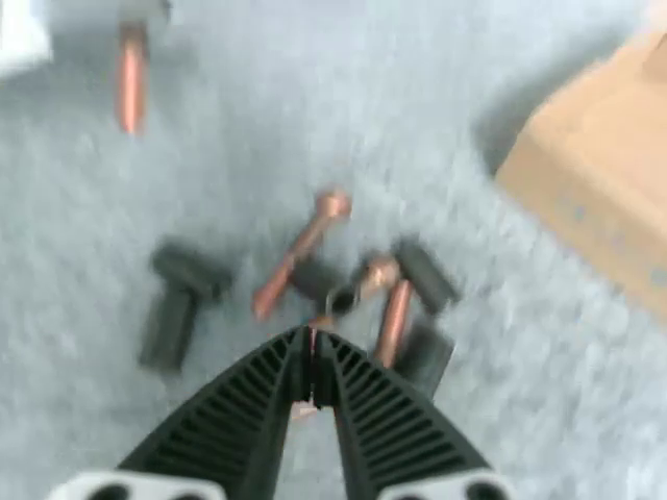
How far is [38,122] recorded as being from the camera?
0.26m

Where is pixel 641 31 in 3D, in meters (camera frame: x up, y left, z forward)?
(0.153, -0.207, 0.328)

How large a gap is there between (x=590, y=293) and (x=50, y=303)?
0.26 metres

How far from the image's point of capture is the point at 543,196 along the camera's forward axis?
238 mm

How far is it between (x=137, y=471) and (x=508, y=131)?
26.2 centimetres

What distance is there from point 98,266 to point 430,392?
0.543 ft

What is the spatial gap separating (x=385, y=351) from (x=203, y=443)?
131mm

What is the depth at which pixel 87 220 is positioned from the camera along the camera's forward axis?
23.6cm

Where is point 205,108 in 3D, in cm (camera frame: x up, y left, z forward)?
(8.1, 8.1, 27.1)

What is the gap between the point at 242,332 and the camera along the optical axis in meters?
0.21

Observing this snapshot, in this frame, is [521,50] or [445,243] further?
[521,50]

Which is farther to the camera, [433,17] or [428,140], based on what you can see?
[433,17]

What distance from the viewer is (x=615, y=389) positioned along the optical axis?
0.21m

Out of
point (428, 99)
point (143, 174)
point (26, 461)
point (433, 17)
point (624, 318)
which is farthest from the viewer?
point (433, 17)

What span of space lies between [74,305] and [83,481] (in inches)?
6.64

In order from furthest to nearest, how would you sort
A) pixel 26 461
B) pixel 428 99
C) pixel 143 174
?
pixel 428 99
pixel 143 174
pixel 26 461

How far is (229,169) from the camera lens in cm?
25.3

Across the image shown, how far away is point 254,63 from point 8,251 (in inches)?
6.68

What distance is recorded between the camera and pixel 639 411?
208 mm

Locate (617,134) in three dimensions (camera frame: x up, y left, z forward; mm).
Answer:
(69, -161, 281)

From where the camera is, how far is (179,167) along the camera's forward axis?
0.25 m

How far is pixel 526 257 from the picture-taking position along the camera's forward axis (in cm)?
23.9

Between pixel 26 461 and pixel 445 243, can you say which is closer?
pixel 26 461
